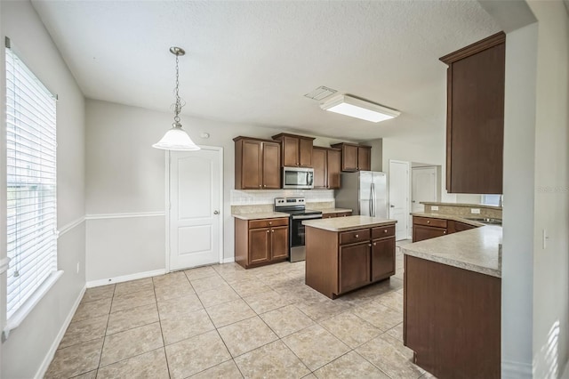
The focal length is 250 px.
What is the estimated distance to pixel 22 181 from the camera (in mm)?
1562

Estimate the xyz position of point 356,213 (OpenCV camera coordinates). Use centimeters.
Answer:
(153, 51, 530)

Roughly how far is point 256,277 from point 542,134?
3381 mm

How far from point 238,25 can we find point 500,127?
1848mm

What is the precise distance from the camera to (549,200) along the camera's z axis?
1400 mm

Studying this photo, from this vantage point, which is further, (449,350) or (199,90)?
(199,90)

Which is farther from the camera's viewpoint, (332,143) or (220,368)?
(332,143)

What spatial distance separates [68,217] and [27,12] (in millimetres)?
1802

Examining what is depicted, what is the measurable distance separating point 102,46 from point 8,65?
2.89ft

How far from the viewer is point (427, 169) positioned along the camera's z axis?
7.10 meters

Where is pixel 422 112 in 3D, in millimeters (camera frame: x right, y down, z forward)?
(2105, -1171, 3768)

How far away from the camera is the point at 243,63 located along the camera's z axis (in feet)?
7.64

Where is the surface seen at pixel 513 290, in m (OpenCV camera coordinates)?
(1.16, 0.51, 1.26)

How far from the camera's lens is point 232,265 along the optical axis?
4250mm

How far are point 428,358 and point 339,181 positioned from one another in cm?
411

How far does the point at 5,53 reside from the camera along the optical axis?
131cm

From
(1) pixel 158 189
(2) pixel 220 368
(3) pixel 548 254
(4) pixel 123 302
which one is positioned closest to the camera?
(3) pixel 548 254

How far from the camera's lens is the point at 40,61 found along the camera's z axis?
1.77 meters

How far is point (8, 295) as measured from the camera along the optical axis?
1.36 m

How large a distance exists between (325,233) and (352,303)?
0.84m

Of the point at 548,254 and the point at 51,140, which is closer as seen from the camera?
the point at 548,254

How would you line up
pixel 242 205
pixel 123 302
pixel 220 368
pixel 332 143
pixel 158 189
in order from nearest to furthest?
pixel 220 368, pixel 123 302, pixel 158 189, pixel 242 205, pixel 332 143

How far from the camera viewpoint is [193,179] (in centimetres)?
407
